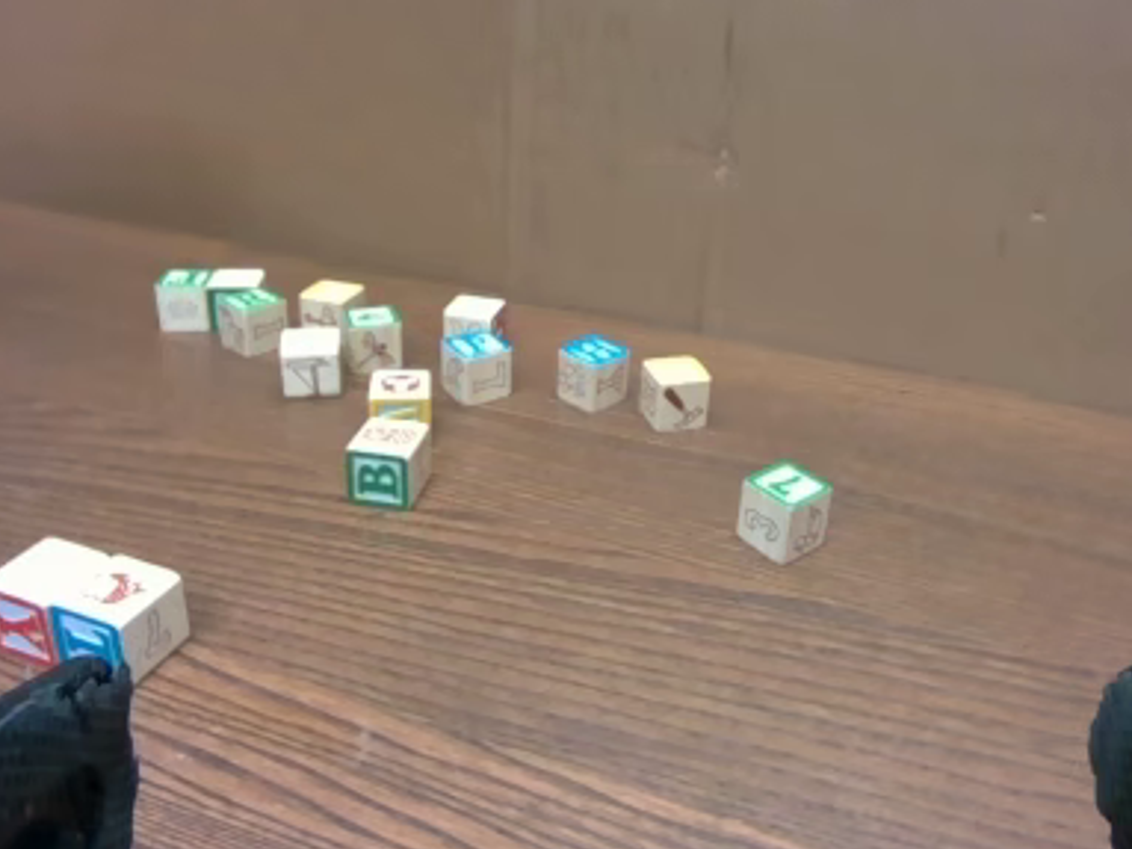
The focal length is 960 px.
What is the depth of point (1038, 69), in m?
0.529
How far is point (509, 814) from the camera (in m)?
0.299
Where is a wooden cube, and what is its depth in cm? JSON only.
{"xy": [675, 377], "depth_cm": 52.1}
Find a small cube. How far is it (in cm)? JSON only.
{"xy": [784, 495], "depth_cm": 42.0}
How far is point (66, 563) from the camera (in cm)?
34.8
